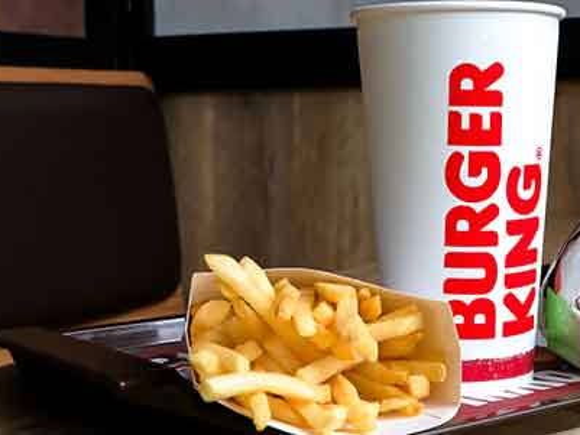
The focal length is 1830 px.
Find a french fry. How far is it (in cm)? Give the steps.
Location: (259, 385)
Opposite edges: (200, 385), (330, 390)
Apparent size = sqrt((330 - 200)^2 + (390 - 385)^2) = 130 px
Real size: about 4.9 cm
Depth = focal length * real size / apparent size = 1830 * 4.9 / 130 = 69.0 cm
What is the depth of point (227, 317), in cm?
73.8
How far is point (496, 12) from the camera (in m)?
0.768
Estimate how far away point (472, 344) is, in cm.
78.9
